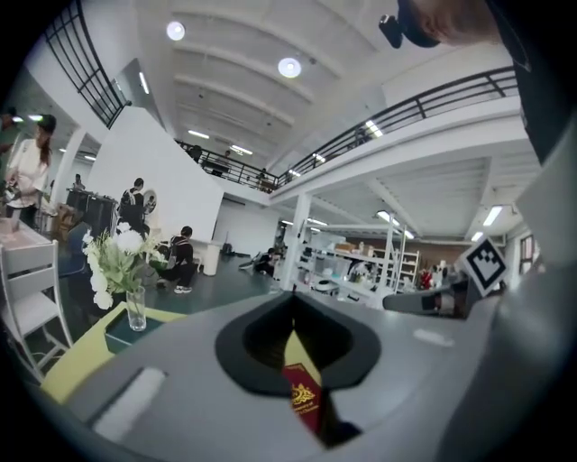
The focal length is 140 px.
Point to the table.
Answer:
(63, 374)

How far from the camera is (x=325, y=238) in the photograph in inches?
94.89

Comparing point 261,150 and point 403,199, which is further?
point 261,150

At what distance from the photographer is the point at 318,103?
3784mm

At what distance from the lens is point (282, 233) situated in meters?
7.239

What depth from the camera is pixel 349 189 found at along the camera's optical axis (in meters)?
3.011

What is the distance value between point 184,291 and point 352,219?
17.795ft

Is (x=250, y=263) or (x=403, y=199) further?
(x=250, y=263)

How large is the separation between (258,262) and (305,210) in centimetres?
211.0

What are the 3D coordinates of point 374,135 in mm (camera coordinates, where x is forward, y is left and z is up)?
(2200, -1695, 1809)

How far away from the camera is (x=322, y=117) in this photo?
11.565 ft

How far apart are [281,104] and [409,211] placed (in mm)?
5866

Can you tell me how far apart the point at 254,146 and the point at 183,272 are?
7.433 metres

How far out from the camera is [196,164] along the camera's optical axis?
8.879ft

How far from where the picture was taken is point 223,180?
14.036ft

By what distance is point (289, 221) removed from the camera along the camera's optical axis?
7238mm

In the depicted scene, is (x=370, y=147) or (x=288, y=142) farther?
(x=288, y=142)

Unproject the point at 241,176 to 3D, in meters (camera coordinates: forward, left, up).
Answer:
(4.935, 1.919, 1.893)
